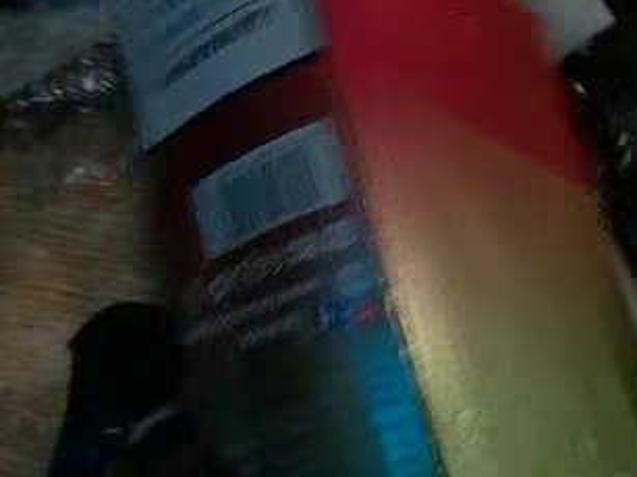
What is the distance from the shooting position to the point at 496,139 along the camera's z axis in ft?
0.291

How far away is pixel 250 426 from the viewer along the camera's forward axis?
8.5 cm

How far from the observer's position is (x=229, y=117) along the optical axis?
0.095 metres

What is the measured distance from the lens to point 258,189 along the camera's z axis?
89 millimetres

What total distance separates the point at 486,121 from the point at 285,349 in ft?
0.104

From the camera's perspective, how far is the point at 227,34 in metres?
0.098

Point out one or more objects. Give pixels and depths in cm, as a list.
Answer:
- packet (420, 291): 7.9 cm

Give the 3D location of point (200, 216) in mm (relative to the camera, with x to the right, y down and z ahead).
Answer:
(-13, -2, 93)

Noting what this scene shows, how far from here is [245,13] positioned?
9.7 cm

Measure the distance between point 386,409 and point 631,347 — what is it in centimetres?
2.9

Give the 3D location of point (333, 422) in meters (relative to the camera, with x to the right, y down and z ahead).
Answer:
(0.001, 0.017, 0.079)

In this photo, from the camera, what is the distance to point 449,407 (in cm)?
7.6

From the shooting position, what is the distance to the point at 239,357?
8.7 cm

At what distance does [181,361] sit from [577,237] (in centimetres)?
4.5
